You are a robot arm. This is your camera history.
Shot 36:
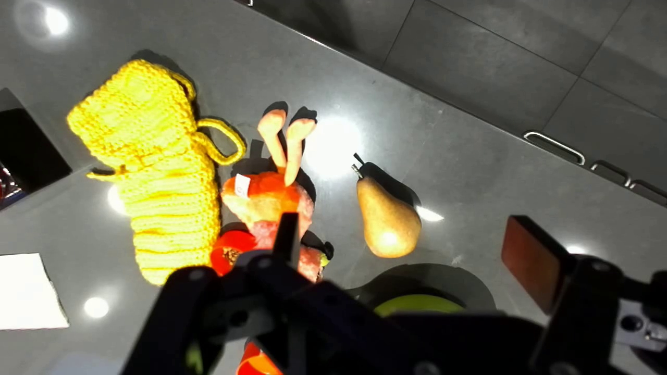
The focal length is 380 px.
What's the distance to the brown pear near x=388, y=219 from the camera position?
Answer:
~0.421m
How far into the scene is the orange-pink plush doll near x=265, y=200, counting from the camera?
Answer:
~0.420m
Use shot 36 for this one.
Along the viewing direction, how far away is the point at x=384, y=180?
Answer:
~0.467m
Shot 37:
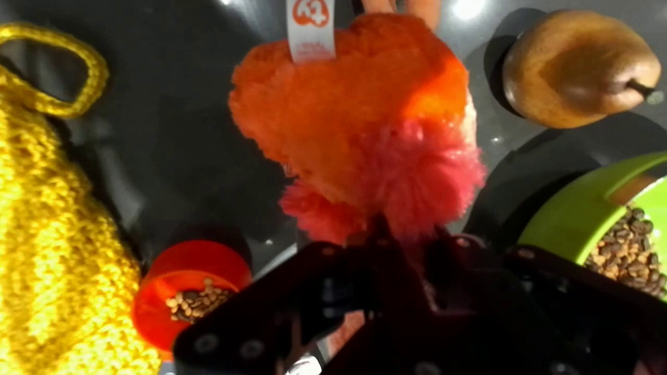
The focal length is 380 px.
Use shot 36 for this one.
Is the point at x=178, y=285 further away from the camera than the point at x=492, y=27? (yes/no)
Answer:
no
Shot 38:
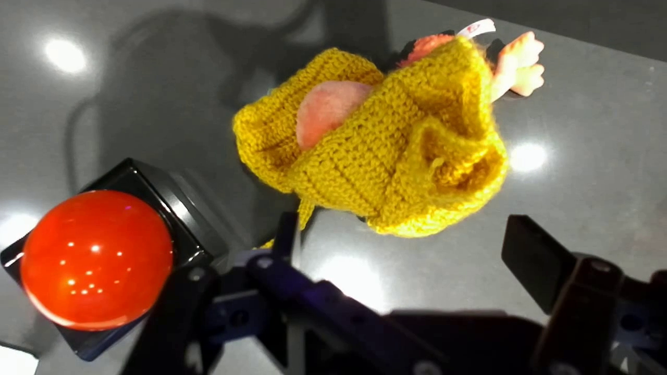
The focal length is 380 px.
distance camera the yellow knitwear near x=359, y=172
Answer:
~0.269m
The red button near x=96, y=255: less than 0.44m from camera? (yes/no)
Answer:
yes
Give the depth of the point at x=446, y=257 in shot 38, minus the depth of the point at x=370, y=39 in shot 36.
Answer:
-0.926m
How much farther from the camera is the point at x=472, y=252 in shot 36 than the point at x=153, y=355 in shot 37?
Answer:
0.277m
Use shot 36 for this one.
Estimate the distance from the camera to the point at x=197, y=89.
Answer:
~0.443m
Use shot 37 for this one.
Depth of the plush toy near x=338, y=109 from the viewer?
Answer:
~0.126m
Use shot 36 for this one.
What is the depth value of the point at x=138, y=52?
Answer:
~0.431m
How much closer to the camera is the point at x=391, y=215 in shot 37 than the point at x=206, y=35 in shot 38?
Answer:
0.233m
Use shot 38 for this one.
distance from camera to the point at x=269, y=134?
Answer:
~0.329m
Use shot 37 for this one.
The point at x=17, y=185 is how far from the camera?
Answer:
~0.187m
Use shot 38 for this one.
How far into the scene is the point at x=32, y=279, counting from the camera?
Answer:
~0.226m
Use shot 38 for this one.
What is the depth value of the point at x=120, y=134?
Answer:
~0.343m
